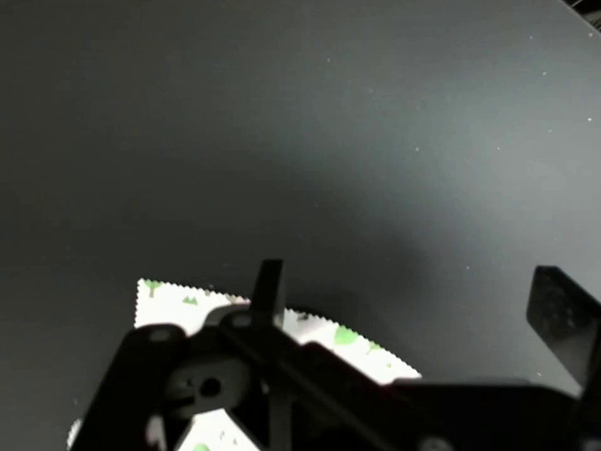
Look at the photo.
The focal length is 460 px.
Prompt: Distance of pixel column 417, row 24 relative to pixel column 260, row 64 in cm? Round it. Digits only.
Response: 8

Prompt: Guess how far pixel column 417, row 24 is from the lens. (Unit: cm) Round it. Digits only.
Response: 22

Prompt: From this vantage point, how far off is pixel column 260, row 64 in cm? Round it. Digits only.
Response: 22

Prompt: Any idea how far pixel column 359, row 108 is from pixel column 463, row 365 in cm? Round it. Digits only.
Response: 14

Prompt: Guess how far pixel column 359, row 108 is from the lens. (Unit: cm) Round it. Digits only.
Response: 22

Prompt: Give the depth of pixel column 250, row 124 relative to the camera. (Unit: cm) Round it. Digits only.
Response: 23

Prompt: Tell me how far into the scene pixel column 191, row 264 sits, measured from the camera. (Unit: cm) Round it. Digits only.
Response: 24

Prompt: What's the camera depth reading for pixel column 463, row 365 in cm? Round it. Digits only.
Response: 24

